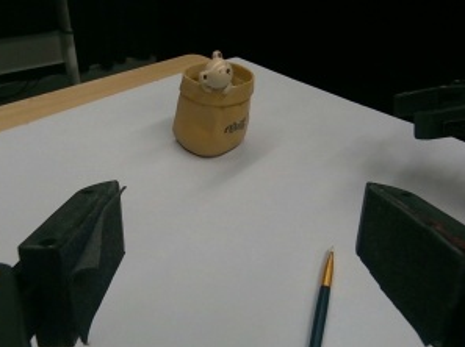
Q1. How wide do my fingers need to spread to hold the tan pouch-shaped holder?
Options: 10.7 inches | 5.7 inches | 3.0 inches
A1. 3.0 inches

